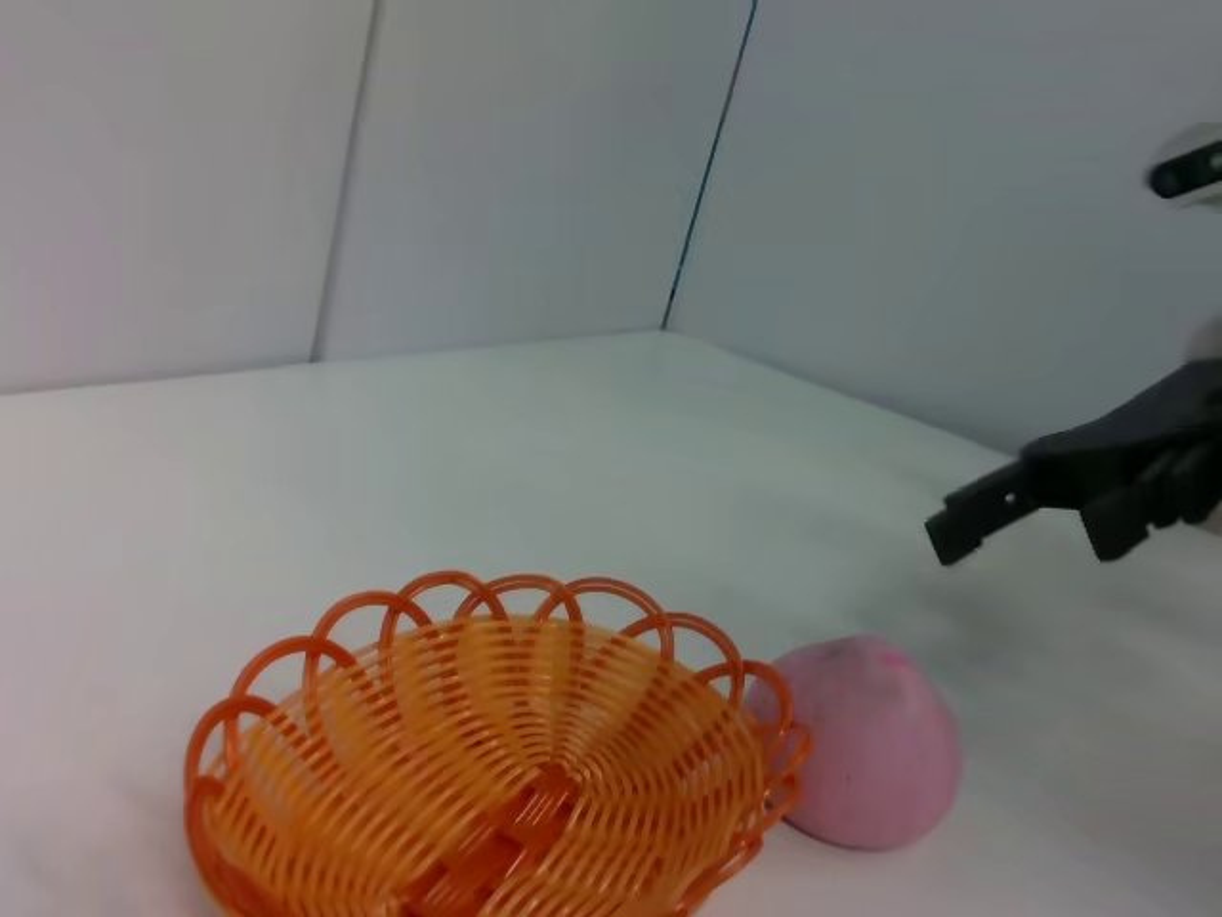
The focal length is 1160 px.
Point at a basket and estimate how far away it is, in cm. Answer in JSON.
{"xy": [482, 763], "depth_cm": 30.0}
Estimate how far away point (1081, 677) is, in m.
0.471
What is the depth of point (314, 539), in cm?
41.7
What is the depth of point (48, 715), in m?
0.292
